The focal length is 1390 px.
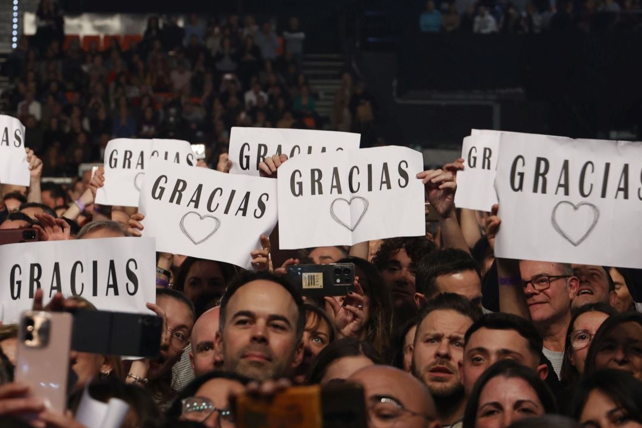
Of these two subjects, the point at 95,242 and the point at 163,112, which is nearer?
the point at 95,242

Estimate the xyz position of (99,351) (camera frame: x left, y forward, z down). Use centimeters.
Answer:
(52, 330, 33)

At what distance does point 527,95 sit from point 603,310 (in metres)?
15.3

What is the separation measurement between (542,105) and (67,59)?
715 cm

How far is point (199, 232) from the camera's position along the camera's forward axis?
686 centimetres

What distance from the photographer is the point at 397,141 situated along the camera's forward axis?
67.6ft

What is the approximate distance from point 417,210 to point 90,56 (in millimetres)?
14651

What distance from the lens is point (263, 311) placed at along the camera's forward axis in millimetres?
4899

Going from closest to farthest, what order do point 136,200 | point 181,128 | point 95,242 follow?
point 95,242
point 136,200
point 181,128

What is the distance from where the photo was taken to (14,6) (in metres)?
23.8

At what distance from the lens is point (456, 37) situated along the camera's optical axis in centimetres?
2071

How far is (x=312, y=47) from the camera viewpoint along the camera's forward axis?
905 inches

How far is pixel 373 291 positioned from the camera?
20.0ft

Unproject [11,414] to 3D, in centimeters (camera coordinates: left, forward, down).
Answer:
(67, 301, 43)

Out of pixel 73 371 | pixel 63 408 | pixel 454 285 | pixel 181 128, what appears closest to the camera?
pixel 63 408

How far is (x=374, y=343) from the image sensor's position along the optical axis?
596 centimetres

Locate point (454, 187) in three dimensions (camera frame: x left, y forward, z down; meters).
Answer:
(-0.63, 6.58, -0.13)

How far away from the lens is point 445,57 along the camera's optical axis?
20.7m

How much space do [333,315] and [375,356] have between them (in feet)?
4.02

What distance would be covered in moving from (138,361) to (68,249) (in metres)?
0.51

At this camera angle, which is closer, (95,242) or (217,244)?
(95,242)

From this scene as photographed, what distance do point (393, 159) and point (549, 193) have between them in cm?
150

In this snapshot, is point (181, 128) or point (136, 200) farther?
point (181, 128)
